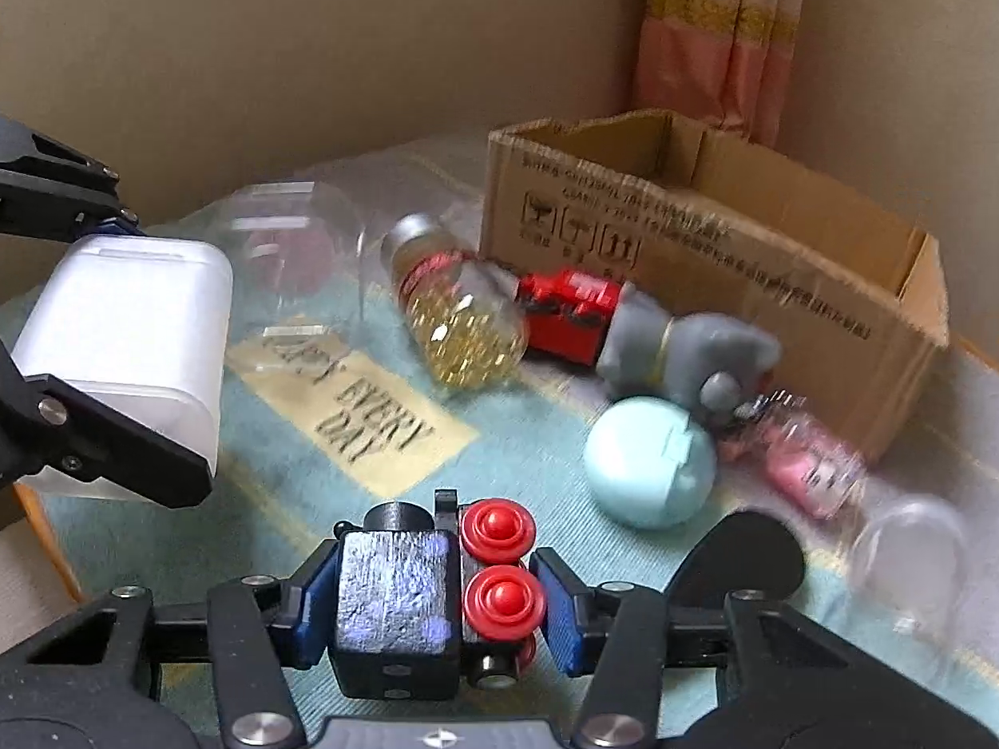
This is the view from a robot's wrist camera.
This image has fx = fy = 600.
[INFO] the bottle at (x=466, y=327) width (centimetres): 4.1
[INFO] the box at (x=661, y=201) z-depth (centimetres): 24.8
